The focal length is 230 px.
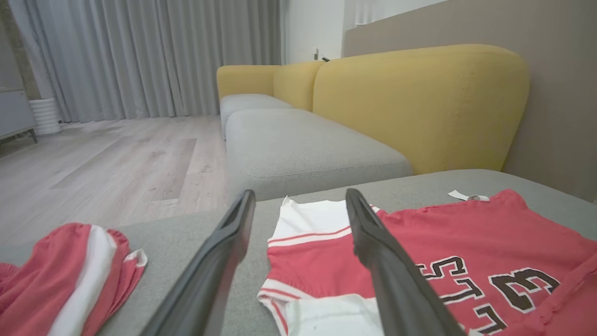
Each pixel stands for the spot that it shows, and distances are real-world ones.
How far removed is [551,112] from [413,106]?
39.6 centimetres

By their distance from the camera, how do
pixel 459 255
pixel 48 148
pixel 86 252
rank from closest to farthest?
1. pixel 86 252
2. pixel 459 255
3. pixel 48 148

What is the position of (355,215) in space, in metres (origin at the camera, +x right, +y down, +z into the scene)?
(0.023, 0.015, 0.091)

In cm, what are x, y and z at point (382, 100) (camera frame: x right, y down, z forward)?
(33.4, -31.1, 90.4)

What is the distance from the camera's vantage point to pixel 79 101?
2.77m

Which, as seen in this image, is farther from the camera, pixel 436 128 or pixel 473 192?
pixel 436 128

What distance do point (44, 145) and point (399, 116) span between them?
283.6 cm

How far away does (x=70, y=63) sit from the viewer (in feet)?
8.57

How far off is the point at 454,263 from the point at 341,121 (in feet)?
3.53

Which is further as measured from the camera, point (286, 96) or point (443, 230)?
point (286, 96)

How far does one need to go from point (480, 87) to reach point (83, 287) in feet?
2.85

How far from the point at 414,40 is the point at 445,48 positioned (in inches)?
19.74

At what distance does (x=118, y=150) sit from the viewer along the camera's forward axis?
1.81 meters

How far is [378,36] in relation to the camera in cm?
134.0

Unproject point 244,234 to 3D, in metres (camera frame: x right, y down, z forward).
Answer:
(-0.020, 0.021, 0.084)

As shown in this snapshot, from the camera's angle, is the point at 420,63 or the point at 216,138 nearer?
the point at 420,63

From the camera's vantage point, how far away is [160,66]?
292.9 centimetres

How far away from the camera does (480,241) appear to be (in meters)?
0.27

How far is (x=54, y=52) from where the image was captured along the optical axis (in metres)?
2.52

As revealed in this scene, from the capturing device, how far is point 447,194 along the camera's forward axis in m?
0.41

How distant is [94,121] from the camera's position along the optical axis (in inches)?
113.95

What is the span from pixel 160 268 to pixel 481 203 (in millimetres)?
460

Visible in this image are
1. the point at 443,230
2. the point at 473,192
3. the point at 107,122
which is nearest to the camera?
the point at 443,230
